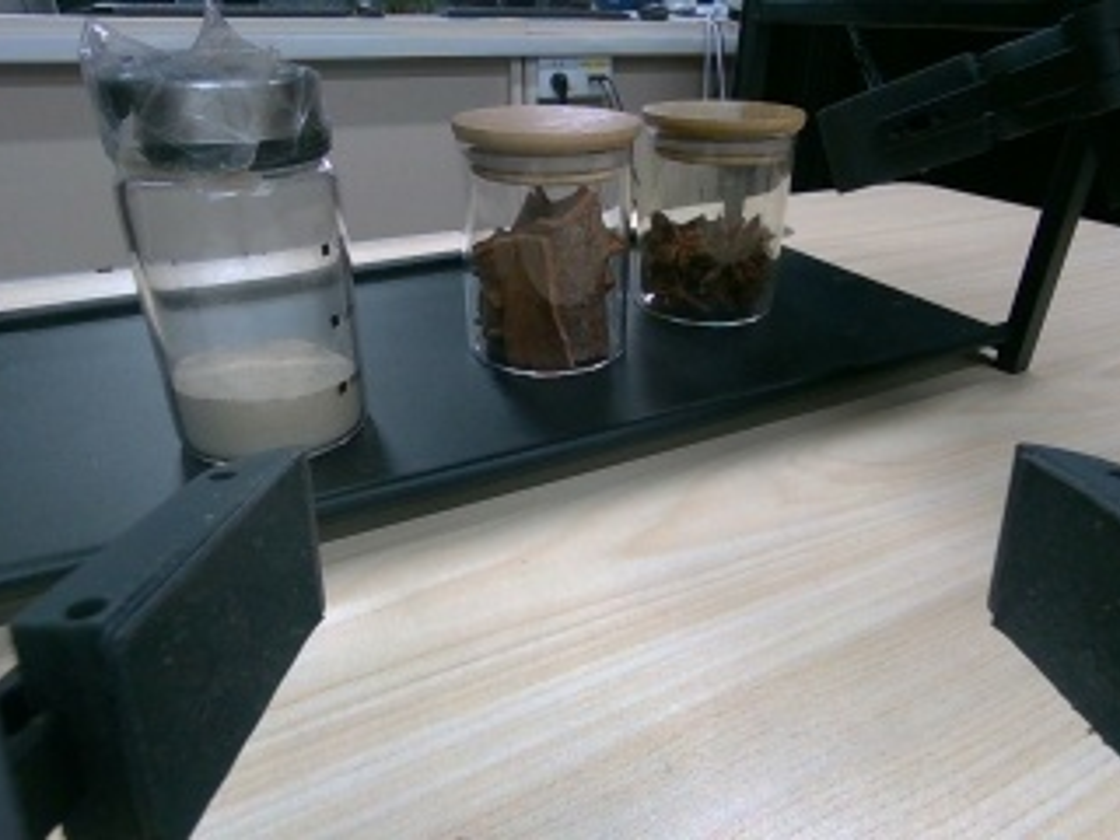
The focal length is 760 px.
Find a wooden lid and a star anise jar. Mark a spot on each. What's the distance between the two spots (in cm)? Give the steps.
Wooden lid: at (516, 131), depth ≈ 24.6 cm
Star anise jar: at (547, 250), depth ≈ 26.4 cm
Gap in the image plane ≈ 3.6 cm
Depth gap = 26.4 - 24.6 = 1.8 cm
Total distance = √(gap in the image plane² + depth gap²) = √(3.6² + 1.8²) = 4.0 cm
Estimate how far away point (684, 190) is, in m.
0.310
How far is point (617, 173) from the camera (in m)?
0.264
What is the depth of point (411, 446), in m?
0.242
